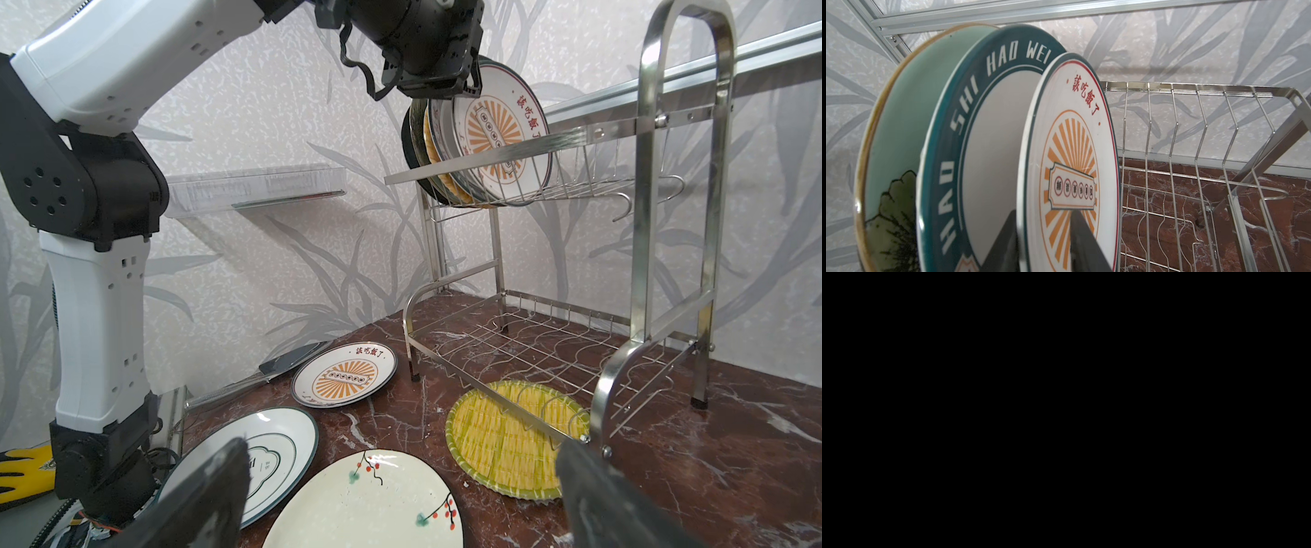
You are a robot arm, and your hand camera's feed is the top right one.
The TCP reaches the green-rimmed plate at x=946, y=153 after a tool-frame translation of four centimetres left, three centimetres up and one centimetre forward.
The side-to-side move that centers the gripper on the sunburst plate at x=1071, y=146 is two centimetres right.
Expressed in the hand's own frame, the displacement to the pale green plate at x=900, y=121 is seven centimetres left, four centimetres up and three centimetres forward.
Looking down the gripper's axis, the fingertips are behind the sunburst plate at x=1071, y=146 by five centimetres.
